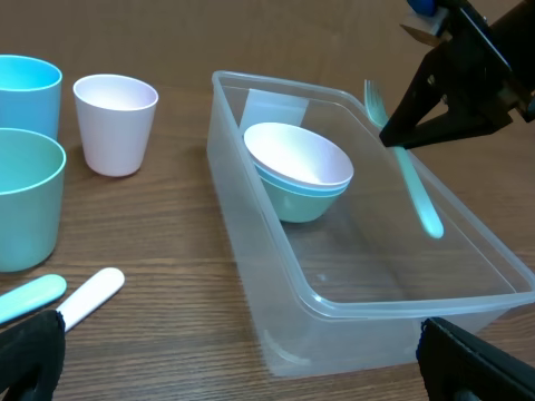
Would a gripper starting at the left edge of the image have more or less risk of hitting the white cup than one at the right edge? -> more
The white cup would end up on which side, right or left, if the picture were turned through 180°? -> right
